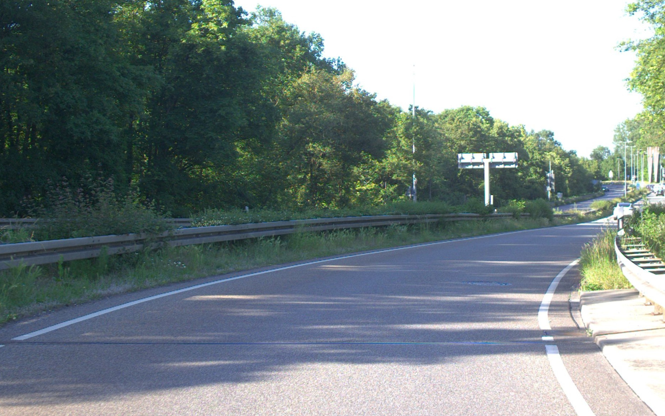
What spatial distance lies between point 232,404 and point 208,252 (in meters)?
12.3

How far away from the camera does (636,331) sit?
44.4 ft

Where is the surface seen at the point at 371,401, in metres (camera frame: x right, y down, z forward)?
(0.28, 1.40, 8.91)

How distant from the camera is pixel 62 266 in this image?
17167 millimetres

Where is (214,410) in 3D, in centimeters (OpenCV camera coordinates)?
(-81, 138, 839)

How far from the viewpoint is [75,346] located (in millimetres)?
11319

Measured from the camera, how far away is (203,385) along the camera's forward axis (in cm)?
941

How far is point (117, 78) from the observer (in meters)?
40.0

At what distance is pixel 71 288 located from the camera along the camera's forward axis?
15.6 metres

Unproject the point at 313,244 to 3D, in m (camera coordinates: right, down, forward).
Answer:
(-0.45, 0.84, 28.30)

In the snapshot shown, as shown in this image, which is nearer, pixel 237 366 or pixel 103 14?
pixel 237 366

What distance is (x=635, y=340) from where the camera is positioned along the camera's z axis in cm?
1279

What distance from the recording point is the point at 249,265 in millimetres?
22590

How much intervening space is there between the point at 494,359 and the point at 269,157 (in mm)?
51320

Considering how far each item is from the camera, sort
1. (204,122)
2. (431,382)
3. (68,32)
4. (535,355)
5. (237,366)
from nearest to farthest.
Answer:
1. (431,382)
2. (237,366)
3. (535,355)
4. (68,32)
5. (204,122)

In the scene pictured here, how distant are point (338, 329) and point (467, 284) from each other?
7.94 m

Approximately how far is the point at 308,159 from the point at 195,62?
1544 cm

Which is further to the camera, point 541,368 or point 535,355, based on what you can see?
point 535,355

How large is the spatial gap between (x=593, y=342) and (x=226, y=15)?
35.4 metres

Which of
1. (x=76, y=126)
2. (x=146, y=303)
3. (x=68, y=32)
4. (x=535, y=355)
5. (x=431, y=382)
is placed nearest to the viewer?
(x=431, y=382)

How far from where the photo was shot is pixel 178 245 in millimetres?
20524

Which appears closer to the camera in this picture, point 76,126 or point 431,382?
point 431,382

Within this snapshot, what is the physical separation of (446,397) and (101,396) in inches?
102
